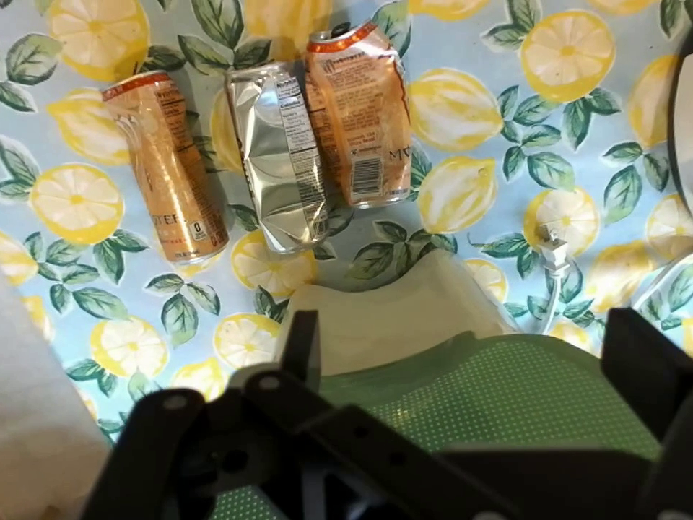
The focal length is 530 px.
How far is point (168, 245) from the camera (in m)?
0.455
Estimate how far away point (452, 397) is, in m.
0.256
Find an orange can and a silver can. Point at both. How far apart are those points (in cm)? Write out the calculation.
Orange can: pixel (167, 169), depth ≈ 42.6 cm
Silver can: pixel (279, 155), depth ≈ 43.7 cm
Gap across the image ≈ 8.9 cm
Depth gap = 43.7 - 42.6 = 1.1 cm
Total distance = √(gap across the image² + depth gap²) = √(8.9² + 1.1²) = 9.0 cm
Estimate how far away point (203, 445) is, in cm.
10.7
